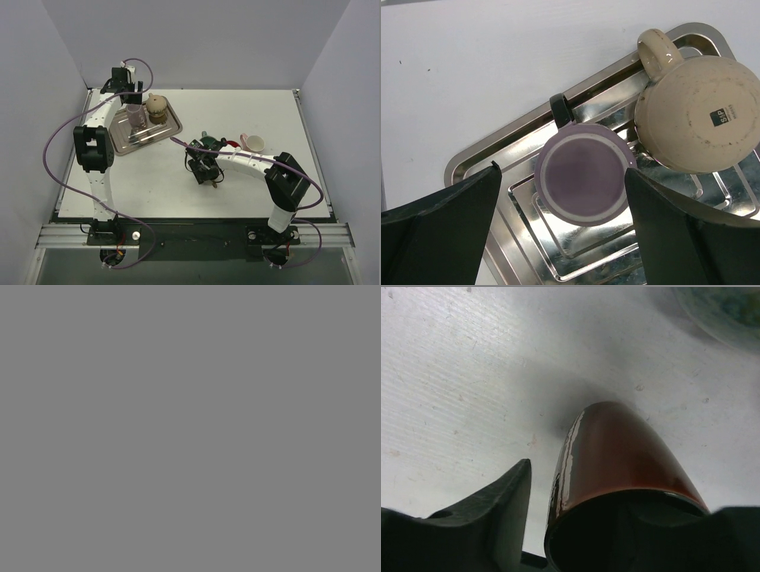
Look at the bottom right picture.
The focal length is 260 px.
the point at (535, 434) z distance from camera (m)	0.176
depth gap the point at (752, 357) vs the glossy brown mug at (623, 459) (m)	0.046
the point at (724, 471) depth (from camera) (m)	0.196
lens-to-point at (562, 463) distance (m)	0.127
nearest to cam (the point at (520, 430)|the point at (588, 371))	point at (588, 371)
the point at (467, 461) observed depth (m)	0.189
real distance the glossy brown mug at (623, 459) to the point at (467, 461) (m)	0.130
